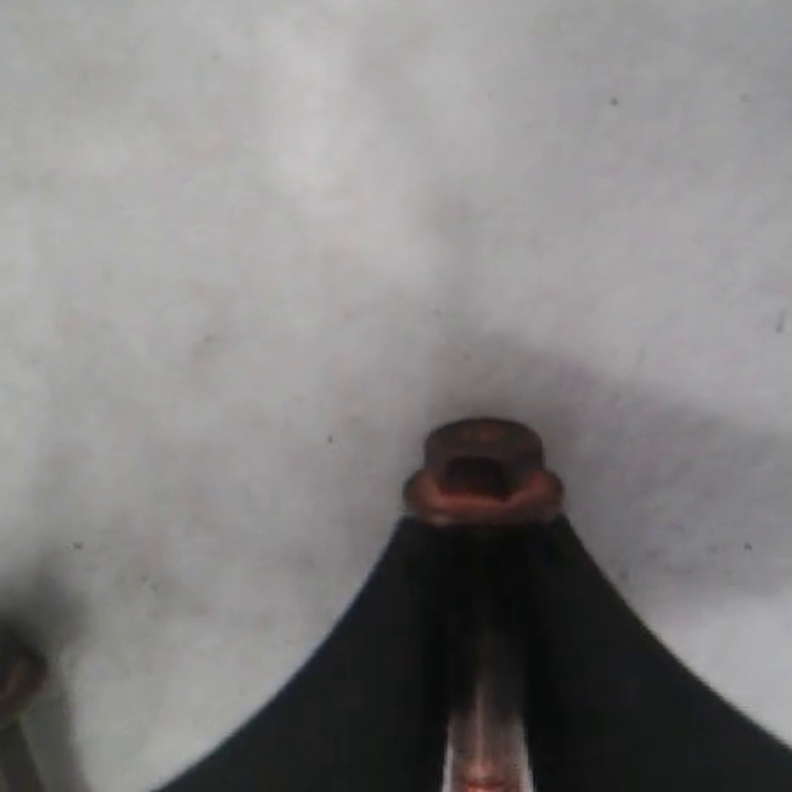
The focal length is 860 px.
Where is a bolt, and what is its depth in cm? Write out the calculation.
Location: (481, 478)
Edges: (418, 472), (549, 472)
Apparent size = 549 - 418 = 131 px
Actual size ≈ 1.6 cm
Depth = focal length × actual size / apparent size = 860 × 1.6 / 131 = 10.5 cm
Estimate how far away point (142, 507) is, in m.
0.120
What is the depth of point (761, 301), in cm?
11.5
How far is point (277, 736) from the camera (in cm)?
6.8
